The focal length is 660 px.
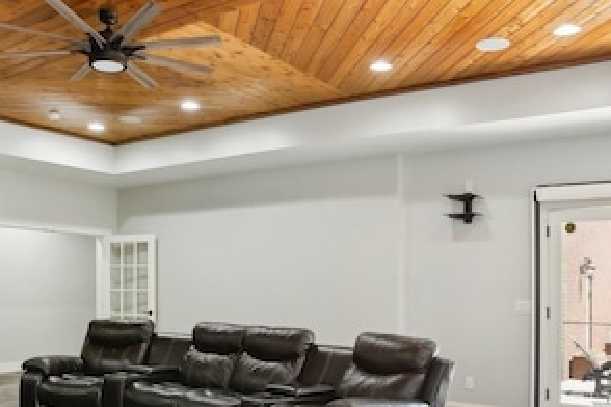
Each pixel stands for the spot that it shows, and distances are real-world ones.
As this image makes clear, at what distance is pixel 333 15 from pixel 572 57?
199 cm

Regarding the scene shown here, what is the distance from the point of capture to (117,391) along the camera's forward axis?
502 cm

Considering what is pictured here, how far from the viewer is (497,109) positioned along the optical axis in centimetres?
565

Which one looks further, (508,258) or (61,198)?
(61,198)

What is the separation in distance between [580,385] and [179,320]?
4908 millimetres

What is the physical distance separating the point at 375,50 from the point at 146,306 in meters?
5.22

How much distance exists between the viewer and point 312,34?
4779 mm

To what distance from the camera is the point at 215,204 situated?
27.4 feet

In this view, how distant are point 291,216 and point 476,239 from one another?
2.18 meters

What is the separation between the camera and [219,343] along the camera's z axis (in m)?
5.36

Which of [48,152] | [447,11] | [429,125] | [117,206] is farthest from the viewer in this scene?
[117,206]

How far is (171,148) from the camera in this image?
787 centimetres

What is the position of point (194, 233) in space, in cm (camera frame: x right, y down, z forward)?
(-144, 41, 848)

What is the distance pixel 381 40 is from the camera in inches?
193

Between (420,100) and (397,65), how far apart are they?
2.22 feet

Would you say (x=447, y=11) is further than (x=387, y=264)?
No

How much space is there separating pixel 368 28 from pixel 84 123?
405 centimetres

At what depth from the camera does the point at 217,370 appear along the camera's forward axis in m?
5.23

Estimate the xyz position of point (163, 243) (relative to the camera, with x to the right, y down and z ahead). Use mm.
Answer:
(-1913, 561, 8788)

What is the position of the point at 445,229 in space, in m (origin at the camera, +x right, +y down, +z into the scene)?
(1.39, 0.28, 6.60)

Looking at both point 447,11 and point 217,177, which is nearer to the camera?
point 447,11

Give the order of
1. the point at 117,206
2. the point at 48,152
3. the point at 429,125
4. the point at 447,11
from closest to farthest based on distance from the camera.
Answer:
the point at 447,11
the point at 429,125
the point at 48,152
the point at 117,206

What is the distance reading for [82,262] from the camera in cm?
1072
